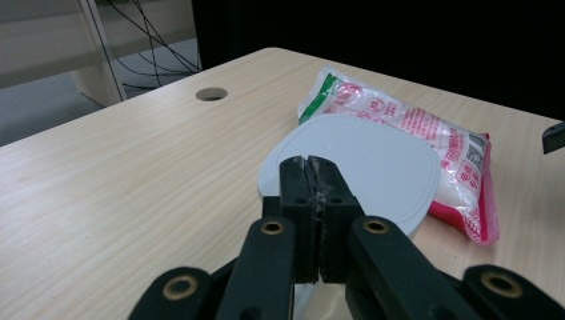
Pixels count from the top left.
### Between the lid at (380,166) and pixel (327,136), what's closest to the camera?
The lid at (380,166)

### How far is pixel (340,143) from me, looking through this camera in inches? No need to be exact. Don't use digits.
Six inches

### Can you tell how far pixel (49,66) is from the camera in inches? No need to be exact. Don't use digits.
Forty-seven inches

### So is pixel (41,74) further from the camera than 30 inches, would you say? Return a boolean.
True

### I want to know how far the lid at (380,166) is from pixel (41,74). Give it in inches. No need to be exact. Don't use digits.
Sixty inches

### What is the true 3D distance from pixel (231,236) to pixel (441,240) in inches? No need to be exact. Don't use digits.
Seven inches

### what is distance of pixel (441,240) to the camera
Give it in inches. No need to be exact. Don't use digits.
Nine inches

